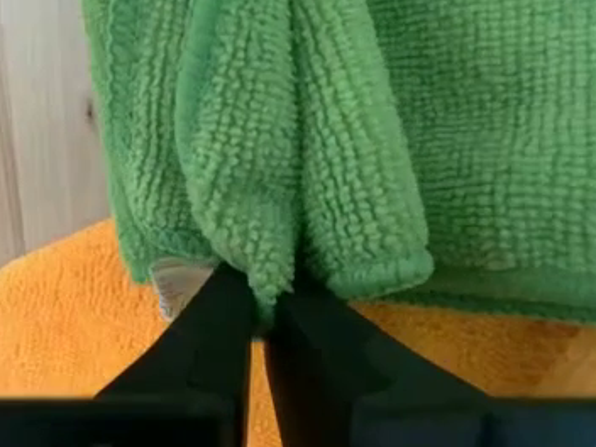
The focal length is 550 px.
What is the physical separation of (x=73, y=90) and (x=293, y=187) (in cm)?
7.5

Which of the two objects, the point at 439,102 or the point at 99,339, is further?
the point at 99,339

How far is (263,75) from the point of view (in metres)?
0.094

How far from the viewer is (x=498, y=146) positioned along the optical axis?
0.328 ft

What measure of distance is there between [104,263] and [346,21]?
7.9cm

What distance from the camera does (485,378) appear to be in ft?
0.365

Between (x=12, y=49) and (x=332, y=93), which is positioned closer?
(x=332, y=93)

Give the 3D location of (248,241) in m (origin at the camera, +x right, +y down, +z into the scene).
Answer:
(-0.009, 0.003, 0.095)

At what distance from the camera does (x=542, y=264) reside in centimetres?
9.8

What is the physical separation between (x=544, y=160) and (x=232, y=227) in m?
0.053

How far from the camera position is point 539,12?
98 mm

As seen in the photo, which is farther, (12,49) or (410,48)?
(12,49)

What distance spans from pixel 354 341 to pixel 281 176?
0.035 meters

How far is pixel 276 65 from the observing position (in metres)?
0.095

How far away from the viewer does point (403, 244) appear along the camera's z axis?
96 mm

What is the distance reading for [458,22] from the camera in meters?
0.101

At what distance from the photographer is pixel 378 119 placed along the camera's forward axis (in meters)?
0.095

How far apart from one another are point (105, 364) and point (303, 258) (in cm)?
6.3

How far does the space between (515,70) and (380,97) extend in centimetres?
2.4

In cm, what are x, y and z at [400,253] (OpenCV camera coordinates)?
(1.7, 0.5, 9.6)

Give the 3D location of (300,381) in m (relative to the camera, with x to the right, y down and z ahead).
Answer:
(0.000, 0.022, 0.078)
